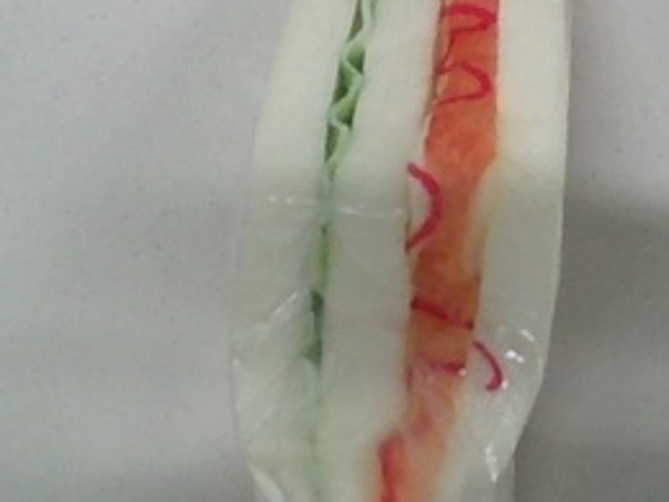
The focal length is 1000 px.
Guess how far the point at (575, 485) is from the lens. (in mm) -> 227 millimeters
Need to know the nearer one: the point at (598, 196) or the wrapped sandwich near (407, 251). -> the wrapped sandwich near (407, 251)
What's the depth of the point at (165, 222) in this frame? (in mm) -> 225 millimeters
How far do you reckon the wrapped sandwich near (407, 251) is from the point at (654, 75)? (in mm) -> 98 millimeters
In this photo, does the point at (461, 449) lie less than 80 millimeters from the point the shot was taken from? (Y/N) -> N
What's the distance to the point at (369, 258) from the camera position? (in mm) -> 134 millimeters
